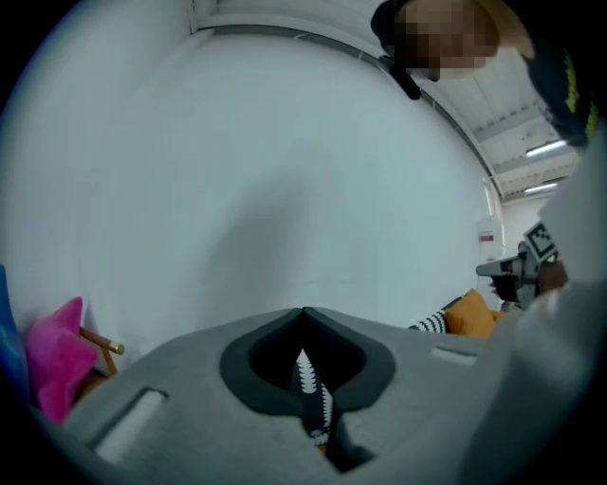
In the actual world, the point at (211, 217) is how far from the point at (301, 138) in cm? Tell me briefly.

Measured point to point, the point at (211, 217) and the point at (301, 138) are 40.7cm apart.

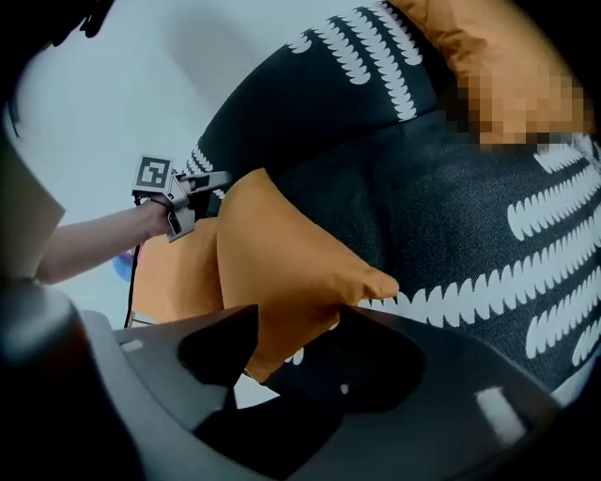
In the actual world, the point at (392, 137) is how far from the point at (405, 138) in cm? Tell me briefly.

Measured point to point, the point at (392, 137) and the point at (405, 138) are 2.8cm apart.

